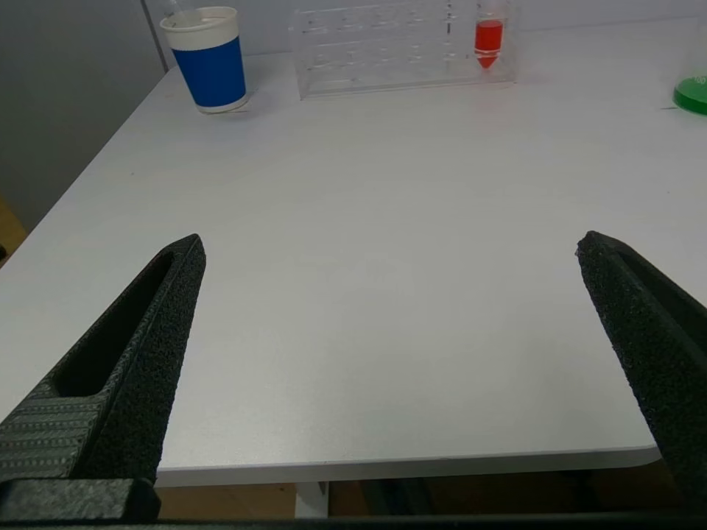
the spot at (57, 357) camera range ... 285 mm
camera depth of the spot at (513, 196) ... 356 mm
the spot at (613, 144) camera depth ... 397 mm
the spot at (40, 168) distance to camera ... 932 mm
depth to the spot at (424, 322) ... 277 mm
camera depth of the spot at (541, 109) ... 459 mm
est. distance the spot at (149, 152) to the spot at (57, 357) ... 251 mm
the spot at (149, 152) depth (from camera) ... 471 mm
